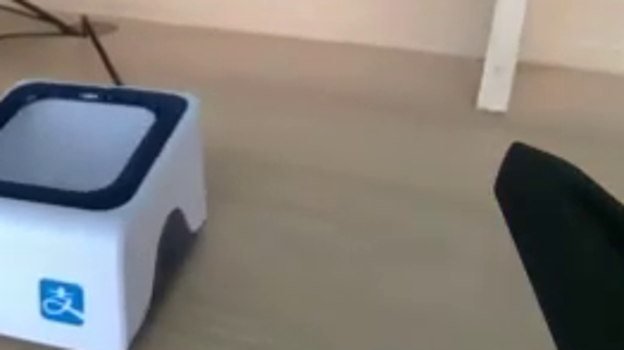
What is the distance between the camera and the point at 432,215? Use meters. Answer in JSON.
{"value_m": 0.410}
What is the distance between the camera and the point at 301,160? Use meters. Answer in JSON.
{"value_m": 0.458}
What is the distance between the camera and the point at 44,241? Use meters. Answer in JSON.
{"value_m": 0.267}
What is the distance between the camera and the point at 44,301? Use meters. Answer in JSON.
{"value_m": 0.275}
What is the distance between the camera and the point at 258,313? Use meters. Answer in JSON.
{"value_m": 0.324}
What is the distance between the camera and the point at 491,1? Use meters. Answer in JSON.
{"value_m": 0.613}
